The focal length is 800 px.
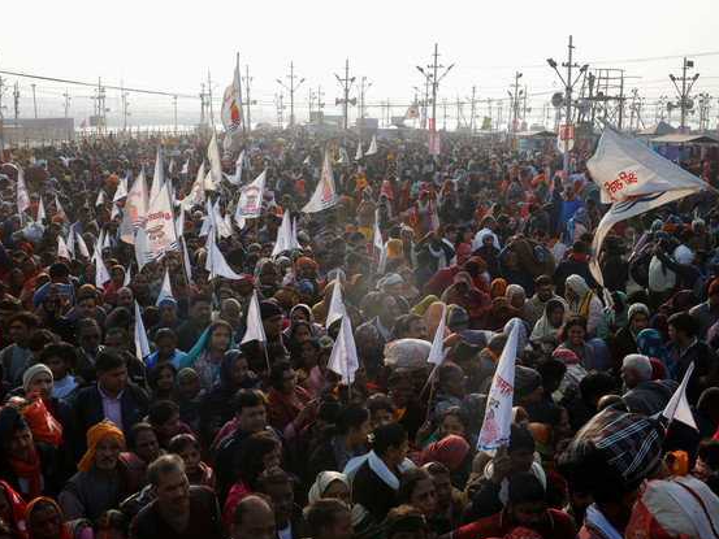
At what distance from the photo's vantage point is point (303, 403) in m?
5.34

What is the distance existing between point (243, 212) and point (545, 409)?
7757mm

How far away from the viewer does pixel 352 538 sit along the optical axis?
142 inches

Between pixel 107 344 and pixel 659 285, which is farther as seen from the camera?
pixel 659 285

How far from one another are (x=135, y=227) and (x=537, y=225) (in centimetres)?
606

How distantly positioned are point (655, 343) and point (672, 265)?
311 centimetres

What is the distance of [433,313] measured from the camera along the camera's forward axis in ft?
22.7

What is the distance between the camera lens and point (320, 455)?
4.35m

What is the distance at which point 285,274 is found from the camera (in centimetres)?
899

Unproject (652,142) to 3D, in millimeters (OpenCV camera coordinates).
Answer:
(11505, -5012, 31601)

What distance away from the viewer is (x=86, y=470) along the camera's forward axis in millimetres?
4251

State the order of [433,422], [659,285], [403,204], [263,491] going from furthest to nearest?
[403,204]
[659,285]
[433,422]
[263,491]

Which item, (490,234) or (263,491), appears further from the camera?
(490,234)

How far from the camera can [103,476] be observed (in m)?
4.27

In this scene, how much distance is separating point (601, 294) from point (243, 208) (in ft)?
17.8

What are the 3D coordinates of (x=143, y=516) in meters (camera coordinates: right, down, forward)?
(-0.99, 1.13, 3.65)

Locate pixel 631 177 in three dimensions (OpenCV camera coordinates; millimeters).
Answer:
(1934, -657, 5715)

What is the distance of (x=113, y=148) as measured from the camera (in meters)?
41.0

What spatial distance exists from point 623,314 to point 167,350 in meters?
4.05

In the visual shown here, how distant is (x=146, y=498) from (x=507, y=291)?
4.63 meters

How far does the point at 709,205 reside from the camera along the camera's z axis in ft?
48.3

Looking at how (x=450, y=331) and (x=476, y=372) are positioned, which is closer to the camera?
(x=476, y=372)

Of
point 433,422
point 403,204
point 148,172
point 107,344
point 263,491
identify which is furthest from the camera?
point 148,172
